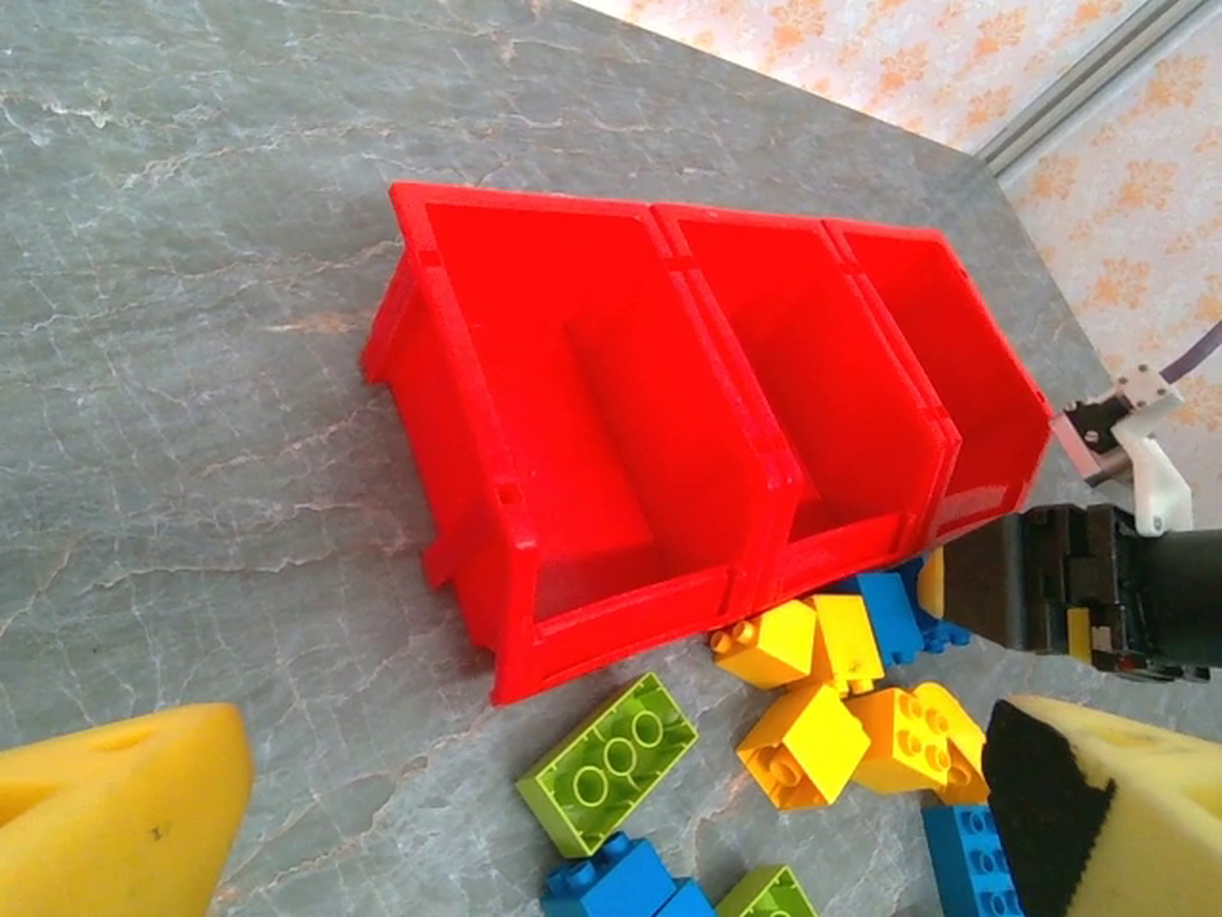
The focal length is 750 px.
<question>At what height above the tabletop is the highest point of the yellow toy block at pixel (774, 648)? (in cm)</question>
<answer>3.2</answer>
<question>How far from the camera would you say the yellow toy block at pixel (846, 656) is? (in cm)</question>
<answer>33.1</answer>
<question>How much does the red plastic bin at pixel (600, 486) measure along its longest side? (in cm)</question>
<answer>18.3</answer>
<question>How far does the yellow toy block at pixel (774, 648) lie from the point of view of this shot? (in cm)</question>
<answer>31.3</answer>
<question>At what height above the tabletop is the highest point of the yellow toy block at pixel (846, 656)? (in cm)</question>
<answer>3.2</answer>
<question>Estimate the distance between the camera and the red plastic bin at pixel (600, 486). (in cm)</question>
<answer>34.5</answer>
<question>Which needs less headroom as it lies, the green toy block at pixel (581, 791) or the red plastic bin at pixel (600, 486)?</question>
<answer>green toy block</answer>
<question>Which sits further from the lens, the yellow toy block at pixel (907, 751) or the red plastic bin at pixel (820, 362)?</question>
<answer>red plastic bin</answer>
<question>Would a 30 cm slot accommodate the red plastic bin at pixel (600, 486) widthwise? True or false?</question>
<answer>True</answer>
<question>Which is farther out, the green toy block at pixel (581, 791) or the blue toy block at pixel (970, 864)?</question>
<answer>blue toy block</answer>
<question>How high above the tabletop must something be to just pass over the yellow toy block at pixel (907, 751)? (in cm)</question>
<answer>4.3</answer>
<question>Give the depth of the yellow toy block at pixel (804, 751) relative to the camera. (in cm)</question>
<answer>29.7</answer>
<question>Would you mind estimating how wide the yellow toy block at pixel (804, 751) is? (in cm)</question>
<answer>4.8</answer>
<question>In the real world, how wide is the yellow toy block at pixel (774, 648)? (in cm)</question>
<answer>4.2</answer>
